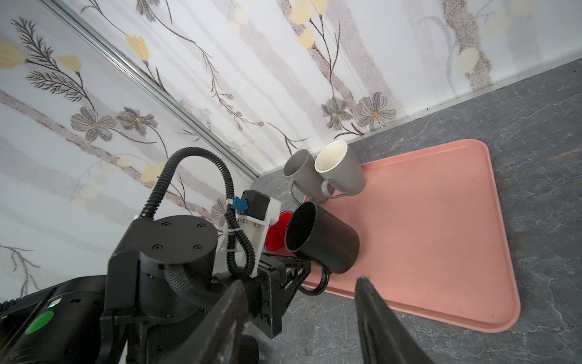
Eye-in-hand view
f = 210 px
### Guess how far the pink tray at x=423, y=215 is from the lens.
13.1in.

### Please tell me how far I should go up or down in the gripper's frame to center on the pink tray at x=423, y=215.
4.6in down.

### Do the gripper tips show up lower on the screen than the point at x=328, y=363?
No.

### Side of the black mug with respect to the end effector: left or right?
Right.

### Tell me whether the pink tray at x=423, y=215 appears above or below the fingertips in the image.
Above.

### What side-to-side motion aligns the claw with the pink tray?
8.0in to the right.

